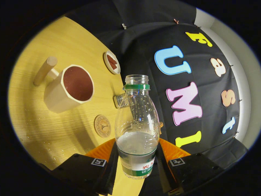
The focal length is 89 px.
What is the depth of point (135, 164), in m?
0.096
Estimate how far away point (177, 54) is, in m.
0.649
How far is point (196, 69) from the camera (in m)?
0.628
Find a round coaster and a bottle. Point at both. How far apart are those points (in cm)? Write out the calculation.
Round coaster: pixel (102, 126), depth ≈ 29.7 cm
Bottle: pixel (137, 125), depth ≈ 9.6 cm
Gap in the image plane ≈ 14.9 cm
Depth gap = 29.7 − 9.6 = 20.1 cm
Distance = √(gap in the image plane² + depth gap²) = √(14.9² + 20.1²) = 25.0 cm
